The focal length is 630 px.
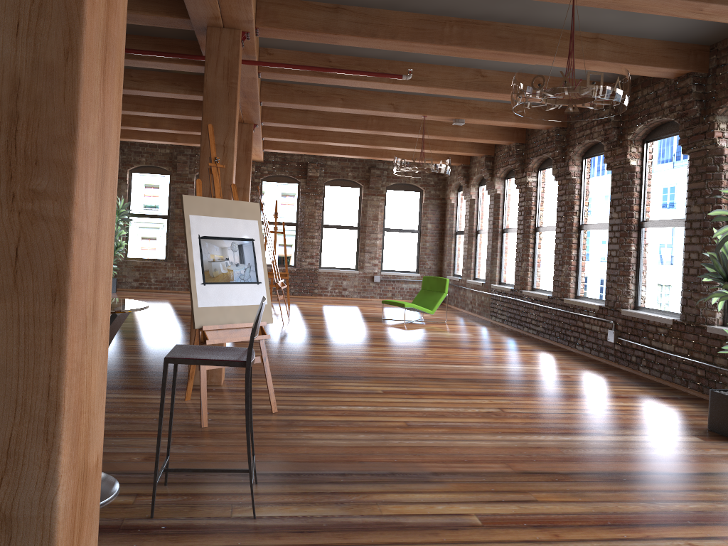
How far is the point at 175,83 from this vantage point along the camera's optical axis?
8.19m

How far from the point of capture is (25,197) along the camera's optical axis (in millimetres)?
1065

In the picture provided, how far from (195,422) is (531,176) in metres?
7.56

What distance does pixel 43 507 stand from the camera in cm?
107

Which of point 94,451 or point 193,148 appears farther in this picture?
point 193,148

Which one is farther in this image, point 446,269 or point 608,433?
point 446,269

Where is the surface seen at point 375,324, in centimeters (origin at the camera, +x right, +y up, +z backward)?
(18, -132, -1033)

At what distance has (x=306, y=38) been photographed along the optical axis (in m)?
5.70

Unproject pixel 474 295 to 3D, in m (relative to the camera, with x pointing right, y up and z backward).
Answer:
(2.24, -1.04, -12.74)

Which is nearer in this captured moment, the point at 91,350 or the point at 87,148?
the point at 87,148

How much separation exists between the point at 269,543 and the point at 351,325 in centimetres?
735

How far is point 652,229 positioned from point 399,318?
17.2ft

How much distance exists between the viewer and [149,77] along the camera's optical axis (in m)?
8.14

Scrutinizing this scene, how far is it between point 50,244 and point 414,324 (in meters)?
9.75

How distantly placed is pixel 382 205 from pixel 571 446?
11.1 m

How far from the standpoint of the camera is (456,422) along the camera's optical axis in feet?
15.3

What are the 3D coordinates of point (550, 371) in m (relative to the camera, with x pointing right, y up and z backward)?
(2.06, -1.41, -6.95)

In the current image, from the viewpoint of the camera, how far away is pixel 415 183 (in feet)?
49.5

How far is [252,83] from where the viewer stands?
729 cm

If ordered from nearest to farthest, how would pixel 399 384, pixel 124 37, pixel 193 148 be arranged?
pixel 124 37
pixel 399 384
pixel 193 148

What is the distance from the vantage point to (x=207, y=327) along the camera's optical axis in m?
4.33

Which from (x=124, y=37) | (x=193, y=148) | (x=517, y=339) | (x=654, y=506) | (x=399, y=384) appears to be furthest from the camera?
(x=193, y=148)

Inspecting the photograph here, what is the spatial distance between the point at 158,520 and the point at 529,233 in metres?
8.53
